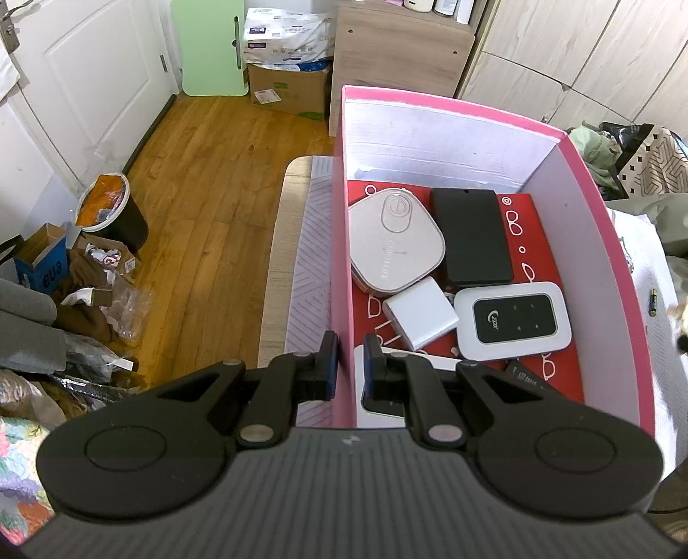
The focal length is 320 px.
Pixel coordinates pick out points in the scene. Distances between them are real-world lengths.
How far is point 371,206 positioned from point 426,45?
0.95m

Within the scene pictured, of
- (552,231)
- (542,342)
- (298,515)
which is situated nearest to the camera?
(298,515)

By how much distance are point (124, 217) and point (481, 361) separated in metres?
1.06

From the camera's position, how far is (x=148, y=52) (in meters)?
1.00

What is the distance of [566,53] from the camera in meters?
0.70

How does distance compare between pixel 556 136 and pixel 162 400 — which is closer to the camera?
pixel 162 400

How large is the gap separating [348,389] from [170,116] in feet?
5.49

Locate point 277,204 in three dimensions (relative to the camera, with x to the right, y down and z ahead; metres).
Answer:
(-0.255, -0.220, 1.120)

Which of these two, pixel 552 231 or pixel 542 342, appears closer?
pixel 542 342

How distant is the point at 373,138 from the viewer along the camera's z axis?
0.810ft

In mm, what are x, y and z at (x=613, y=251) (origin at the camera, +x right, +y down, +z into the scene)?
(201, -11, 182)

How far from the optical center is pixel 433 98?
21.2cm

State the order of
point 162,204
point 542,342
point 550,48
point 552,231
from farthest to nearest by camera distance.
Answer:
point 162,204
point 550,48
point 552,231
point 542,342

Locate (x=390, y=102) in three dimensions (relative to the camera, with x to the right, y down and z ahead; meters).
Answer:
(0.032, -0.121, 0.216)

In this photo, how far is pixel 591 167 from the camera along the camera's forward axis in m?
0.92

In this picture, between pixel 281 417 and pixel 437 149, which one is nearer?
pixel 281 417

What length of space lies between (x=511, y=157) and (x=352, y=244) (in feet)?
0.57

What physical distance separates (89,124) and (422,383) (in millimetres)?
1340

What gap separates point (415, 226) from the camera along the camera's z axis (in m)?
0.24

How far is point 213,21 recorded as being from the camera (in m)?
1.01

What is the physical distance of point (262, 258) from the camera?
3.366 feet

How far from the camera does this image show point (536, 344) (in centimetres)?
21.1

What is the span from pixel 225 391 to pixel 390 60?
3.764 ft
